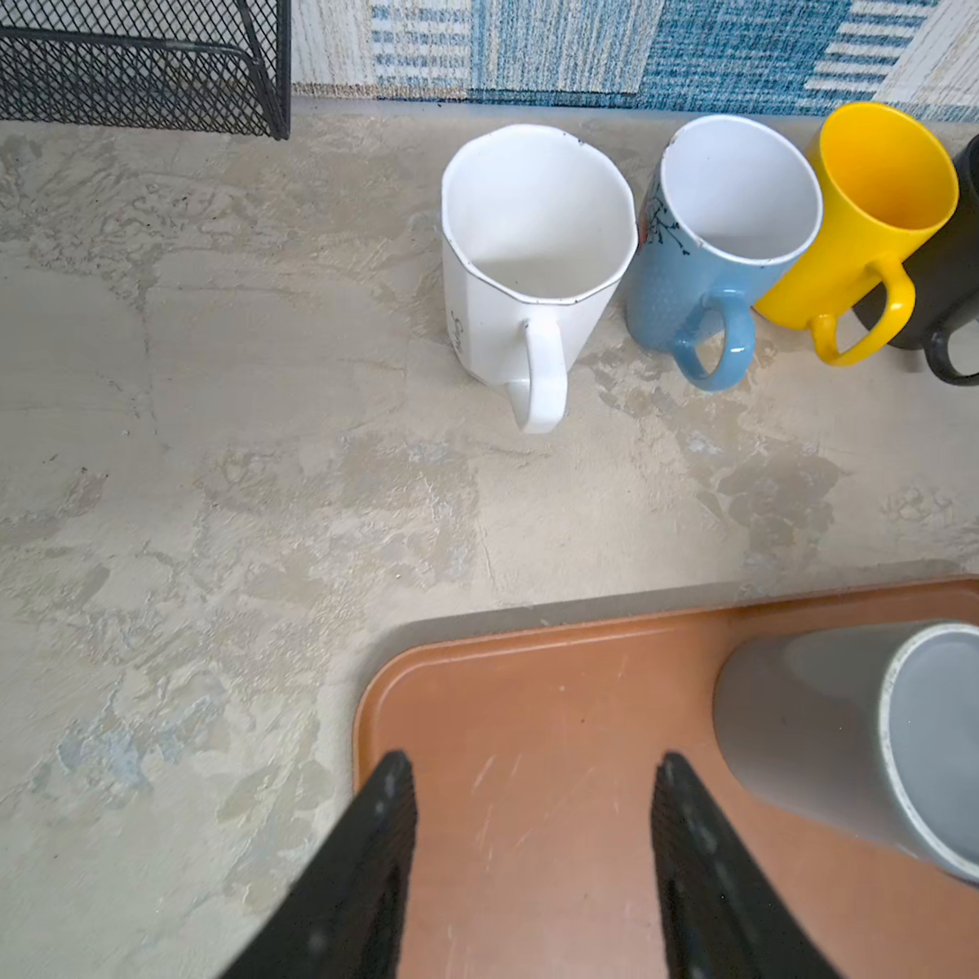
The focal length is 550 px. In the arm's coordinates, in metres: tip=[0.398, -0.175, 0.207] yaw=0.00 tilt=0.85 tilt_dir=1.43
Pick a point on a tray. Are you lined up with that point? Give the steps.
Tray: at (534, 722)
Going straight down, the gripper lands at: (475, 733)
Gap right in the image ≈ 0.029 m
Gap up in the image ≈ 0.005 m
Image right, in the arm's axes = (cos(yaw), sin(yaw)) = (cos(0.00), sin(0.00)) = (1.000, 0.000)
Image up, in the arm's axes = (-sin(yaw), cos(yaw)) = (0.000, 1.000)
Move = gap right · image right + gap up · image up = 0.029 · (1.000, 0.000) + 0.005 · (0.000, 1.000) = (0.029, 0.005) m
New position = tip + move = (0.398, -0.175) + (0.029, 0.005) = (0.427, -0.170) m
Distance to move = √(0.029² + 0.005²) = 0.029 m
Lined up (within 0.02 m)? 0.029 ≥ 0.02, so no
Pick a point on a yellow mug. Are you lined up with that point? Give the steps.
Yellow mug: at (883, 165)
Going straight down, the gripper lands at: (475, 733)
Gap right in the image ≈ 0.220 m
Gap up in the image ≈ 0.281 m
Image right, in the arm's axes = (cos(yaw), sin(yaw)) = (cos(0.00), sin(0.00)) = (1.000, 0.000)
Image up, in the arm's axes = (-sin(yaw), cos(yaw)) = (0.000, 1.000)
Move = gap right · image right + gap up · image up = 0.220 · (1.000, 0.000) + 0.281 · (0.000, 1.000) = (0.220, 0.281) m
New position = tip + move = (0.398, -0.175) + (0.220, 0.281) = (0.618, 0.106) m
Distance to move = √(0.220² + 0.281²) = 0.357 m
Lined up (within 0.02 m)? 0.357 ≥ 0.02, so no
